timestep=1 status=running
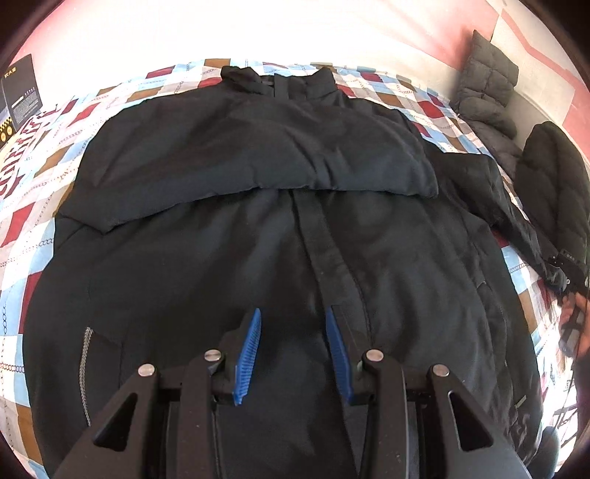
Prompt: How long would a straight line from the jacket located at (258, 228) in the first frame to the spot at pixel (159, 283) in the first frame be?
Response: 7.5 cm

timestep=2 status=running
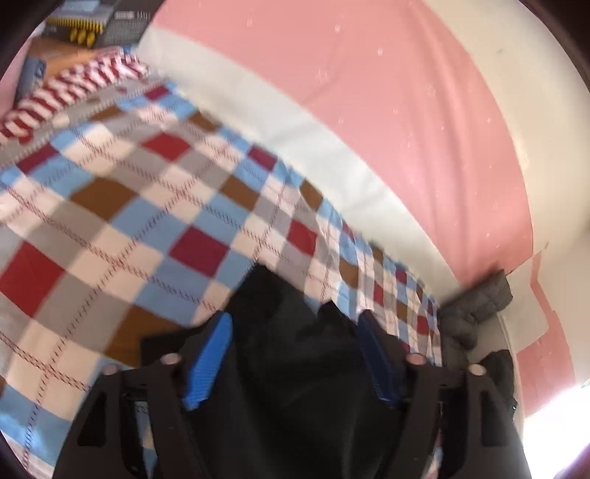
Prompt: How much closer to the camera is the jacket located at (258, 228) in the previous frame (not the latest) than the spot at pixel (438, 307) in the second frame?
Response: 75.6 cm

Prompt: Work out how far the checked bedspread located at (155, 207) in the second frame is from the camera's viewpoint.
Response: 25.9 cm

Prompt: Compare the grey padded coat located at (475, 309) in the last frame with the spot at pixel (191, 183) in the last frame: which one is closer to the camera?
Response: the spot at pixel (191, 183) in the last frame

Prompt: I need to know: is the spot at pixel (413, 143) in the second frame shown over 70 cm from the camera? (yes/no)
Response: no

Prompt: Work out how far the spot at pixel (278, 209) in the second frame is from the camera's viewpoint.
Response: 44.0 cm

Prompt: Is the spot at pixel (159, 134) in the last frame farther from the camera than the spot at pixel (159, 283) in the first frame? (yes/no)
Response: yes

